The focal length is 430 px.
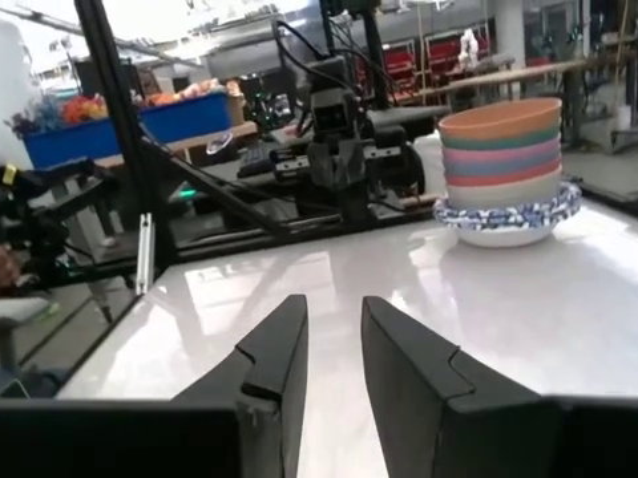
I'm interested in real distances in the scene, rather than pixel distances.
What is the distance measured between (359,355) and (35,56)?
3.855 metres

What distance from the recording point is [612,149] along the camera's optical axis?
3.088 m

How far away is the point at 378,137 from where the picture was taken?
2.020 feet

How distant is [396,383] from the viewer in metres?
0.082

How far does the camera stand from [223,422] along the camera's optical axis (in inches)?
1.41

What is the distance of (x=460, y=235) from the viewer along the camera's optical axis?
0.614 metres

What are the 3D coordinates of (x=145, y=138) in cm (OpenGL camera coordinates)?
(-28.3, 16.3, -67.7)

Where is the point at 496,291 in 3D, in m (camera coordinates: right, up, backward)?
(0.194, -0.058, -0.481)

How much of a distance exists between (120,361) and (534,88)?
4529 millimetres

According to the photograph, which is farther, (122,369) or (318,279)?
(318,279)

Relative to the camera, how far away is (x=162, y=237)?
0.729 m

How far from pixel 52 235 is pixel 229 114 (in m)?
1.425

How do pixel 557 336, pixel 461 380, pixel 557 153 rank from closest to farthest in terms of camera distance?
pixel 461 380, pixel 557 336, pixel 557 153

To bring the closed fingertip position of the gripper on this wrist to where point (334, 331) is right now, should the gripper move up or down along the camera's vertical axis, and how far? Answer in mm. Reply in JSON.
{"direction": "down", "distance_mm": 81}

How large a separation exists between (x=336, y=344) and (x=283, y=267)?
0.761 ft

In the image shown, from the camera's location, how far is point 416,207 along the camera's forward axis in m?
0.756

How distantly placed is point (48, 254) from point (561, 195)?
0.848 metres

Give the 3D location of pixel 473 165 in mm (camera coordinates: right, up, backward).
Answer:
(204, 98, -581)

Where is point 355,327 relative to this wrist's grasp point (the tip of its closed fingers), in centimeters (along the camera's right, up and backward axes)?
(3.5, -7.7, -35.4)

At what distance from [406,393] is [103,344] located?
1.773 ft

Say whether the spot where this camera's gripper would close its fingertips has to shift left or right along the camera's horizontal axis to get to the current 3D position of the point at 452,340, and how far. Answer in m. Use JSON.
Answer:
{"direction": "right", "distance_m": 0.123}

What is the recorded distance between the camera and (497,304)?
0.456 m

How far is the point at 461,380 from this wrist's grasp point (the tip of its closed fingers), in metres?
0.049

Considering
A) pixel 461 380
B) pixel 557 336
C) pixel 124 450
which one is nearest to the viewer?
pixel 124 450

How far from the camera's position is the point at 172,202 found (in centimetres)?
74.4

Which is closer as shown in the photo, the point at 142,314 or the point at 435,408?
the point at 435,408
